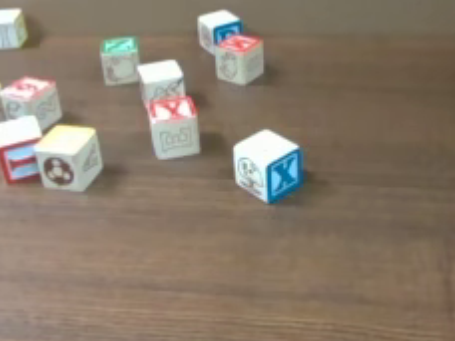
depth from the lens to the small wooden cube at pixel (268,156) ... 0.39 m
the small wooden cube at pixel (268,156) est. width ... 0.04 m
